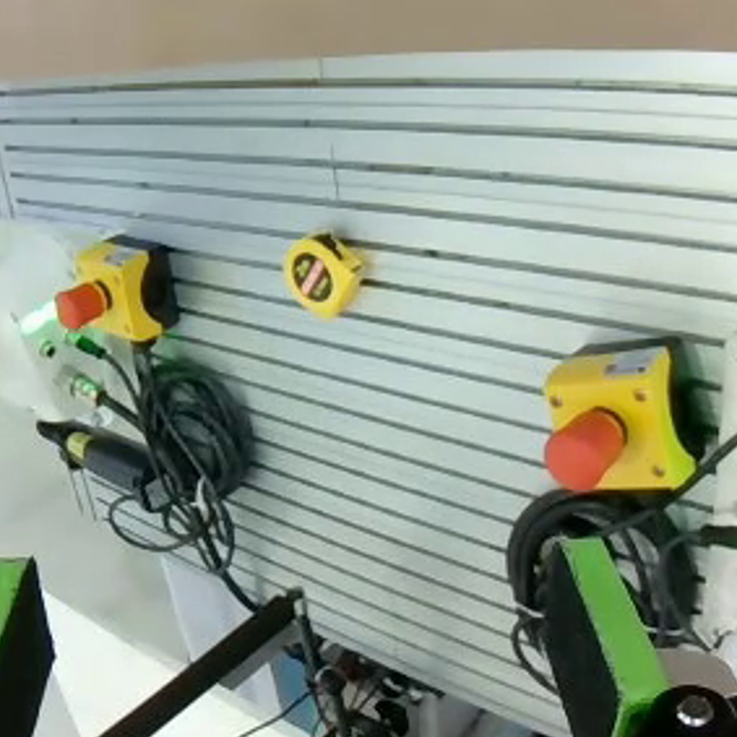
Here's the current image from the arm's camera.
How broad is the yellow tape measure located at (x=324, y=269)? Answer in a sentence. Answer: A gripper closing on the yellow tape measure located at (x=324, y=269) needs an opening of about 6.2 cm.
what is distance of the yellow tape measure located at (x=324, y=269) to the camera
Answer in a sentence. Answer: The camera depth at the yellow tape measure located at (x=324, y=269) is 71.1 cm.
